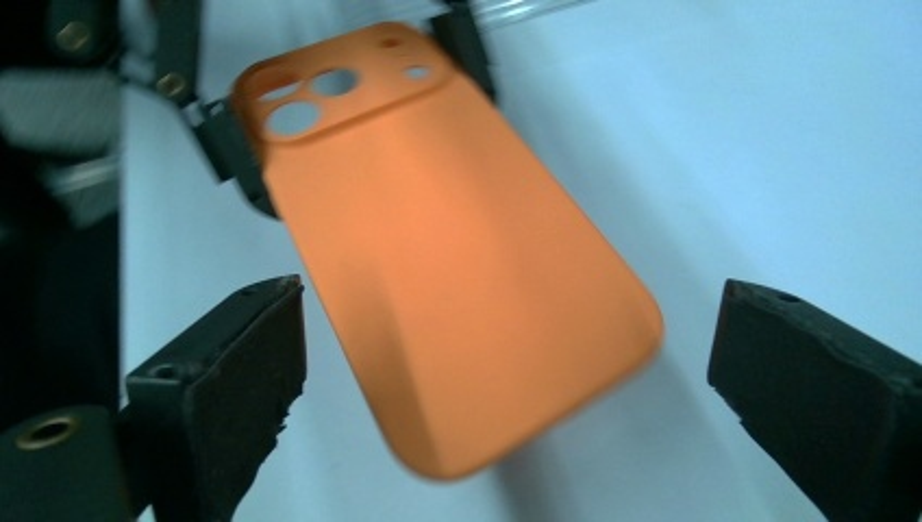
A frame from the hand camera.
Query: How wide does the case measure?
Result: 0.072 metres
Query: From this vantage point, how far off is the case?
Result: 0.119 metres
